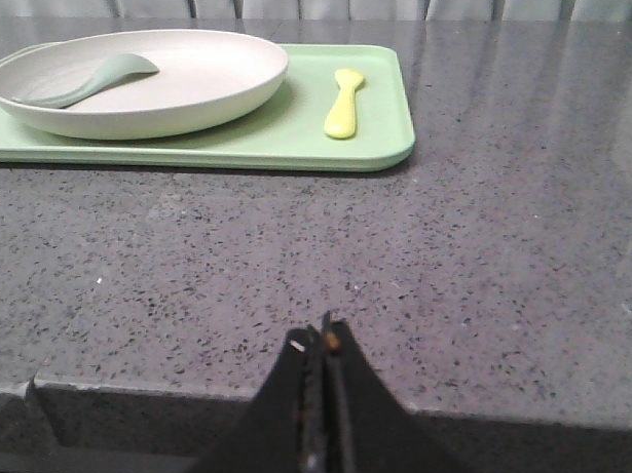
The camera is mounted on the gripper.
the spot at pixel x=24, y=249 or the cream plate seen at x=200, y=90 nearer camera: The spot at pixel x=24, y=249
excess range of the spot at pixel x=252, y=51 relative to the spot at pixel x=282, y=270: 235 millimeters
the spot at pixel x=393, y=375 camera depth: 183 millimeters
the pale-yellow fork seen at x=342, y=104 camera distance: 391 millimeters
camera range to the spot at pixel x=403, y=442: 70 millimeters
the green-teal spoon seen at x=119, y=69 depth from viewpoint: 436 millimeters
